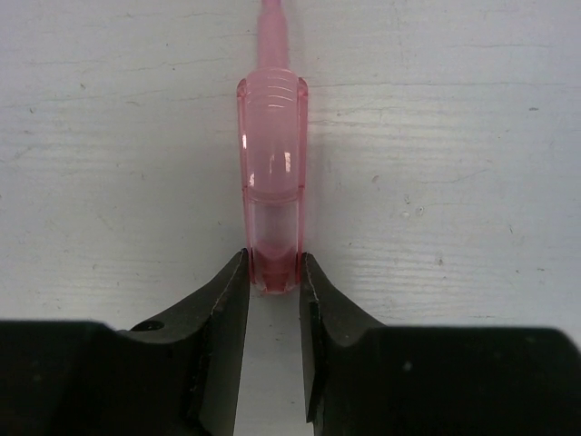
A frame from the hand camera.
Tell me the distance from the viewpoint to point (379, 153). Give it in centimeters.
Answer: Point (379, 153) sits 14.2 cm from the camera.
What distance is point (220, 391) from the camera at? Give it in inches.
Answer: The camera is separated from point (220, 391) by 3.3 in.
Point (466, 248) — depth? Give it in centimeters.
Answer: In this image, the depth of point (466, 248) is roughly 14.6 cm.
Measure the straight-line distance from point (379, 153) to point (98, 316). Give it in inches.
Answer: The straight-line distance between point (379, 153) and point (98, 316) is 5.6 in.
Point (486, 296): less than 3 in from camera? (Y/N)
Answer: N
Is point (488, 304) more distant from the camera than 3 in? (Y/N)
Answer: Y
